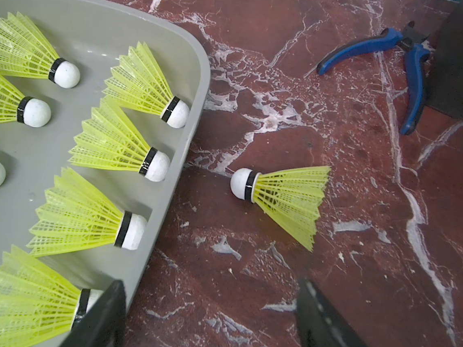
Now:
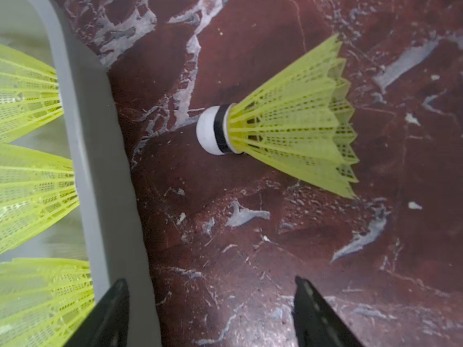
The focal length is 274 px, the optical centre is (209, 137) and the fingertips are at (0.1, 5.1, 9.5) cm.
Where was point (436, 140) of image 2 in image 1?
[347, 276]
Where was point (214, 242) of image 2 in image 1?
[197, 252]
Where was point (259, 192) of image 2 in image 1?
[241, 240]
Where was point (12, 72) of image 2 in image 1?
[154, 75]
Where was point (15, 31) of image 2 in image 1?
[161, 55]
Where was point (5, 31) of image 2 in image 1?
[156, 50]
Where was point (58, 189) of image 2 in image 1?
[135, 153]
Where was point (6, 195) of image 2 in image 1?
[111, 133]
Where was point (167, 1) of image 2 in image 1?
[248, 104]
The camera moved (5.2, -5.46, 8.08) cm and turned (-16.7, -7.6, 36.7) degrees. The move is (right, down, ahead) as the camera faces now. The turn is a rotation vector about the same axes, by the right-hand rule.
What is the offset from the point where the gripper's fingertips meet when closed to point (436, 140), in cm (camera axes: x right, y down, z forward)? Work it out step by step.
Match in image 1: (347, 276)
Lens distortion: small, but non-square pixels can throw off triangulation
Depth ≈ 13.5 cm
Right of the camera = (x - centre x) * depth / focal length = (436 - 209) * 13.5 / 274 = 11.2 cm
Down from the camera = (y - centre y) * depth / focal length = (140 - 137) * 13.5 / 274 = 0.1 cm
Offset = (right, down, depth) - fingertips = (11.2, 0.1, 13.5) - (0.1, 5.1, 9.5) = (11.1, -5.0, 4.0) cm
Would closing now pinch that exact spot? no
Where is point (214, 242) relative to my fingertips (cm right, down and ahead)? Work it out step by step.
Match in image 1: (197, 252)
Lens distortion: small
Without the rotation = (197, 252) rotated by (16.7, 7.6, -36.7) degrees = (274, 147)
Shift in y = 147 - 242 = -95 px
Pixels from centre = 147 - 137 = 10 px
Depth = (focal length * move down - pixels from centre * move ahead) / shift = (274 * (-5.46) - 10 * 8.08) / (-95) = (-1496.04 - 80.8) / (-95) = -1576.84 / (-95) = 16.6 cm
Right of the camera ≈ 0.3 cm
Down from the camera ≈ 5.9 cm
Offset = (right, down, depth) - fingertips = (0.3, 5.9, 16.6) - (0.1, 5.1, 9.5) = (0.2, 0.8, 7.1) cm
Would closing now pinch that exact spot? no
